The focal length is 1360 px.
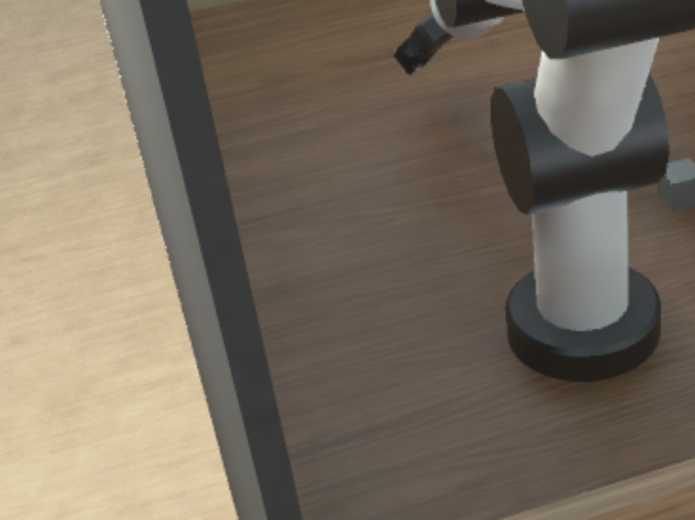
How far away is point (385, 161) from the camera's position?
138.4 centimetres

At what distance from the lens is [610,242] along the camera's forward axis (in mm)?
1035

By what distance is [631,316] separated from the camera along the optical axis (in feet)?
3.564

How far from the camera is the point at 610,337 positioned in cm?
106.9

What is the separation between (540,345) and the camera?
1076 mm

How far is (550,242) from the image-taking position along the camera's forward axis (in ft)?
3.421

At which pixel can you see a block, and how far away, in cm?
(682,186), 123.6 cm
